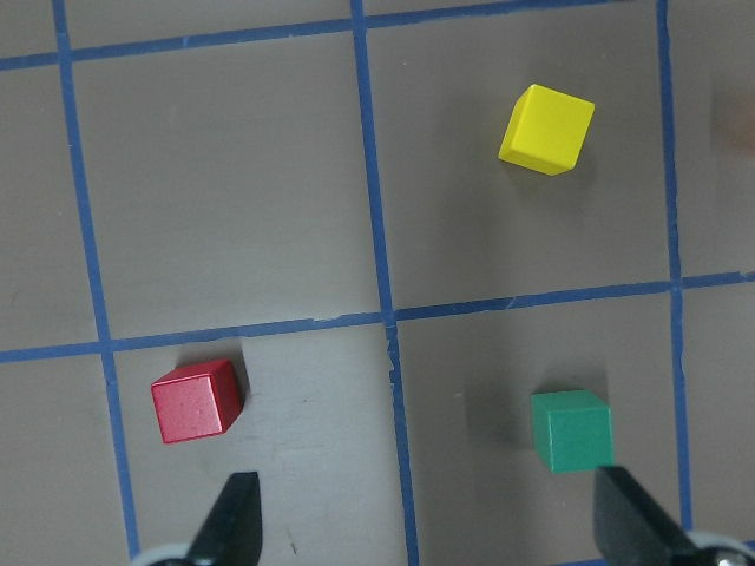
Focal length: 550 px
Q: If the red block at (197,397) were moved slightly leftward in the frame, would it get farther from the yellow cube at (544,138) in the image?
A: Yes
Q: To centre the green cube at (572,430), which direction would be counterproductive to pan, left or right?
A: Left
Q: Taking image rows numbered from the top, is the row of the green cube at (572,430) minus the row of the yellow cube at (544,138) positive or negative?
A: Positive
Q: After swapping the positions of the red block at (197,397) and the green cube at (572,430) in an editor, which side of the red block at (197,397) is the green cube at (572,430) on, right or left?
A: Left
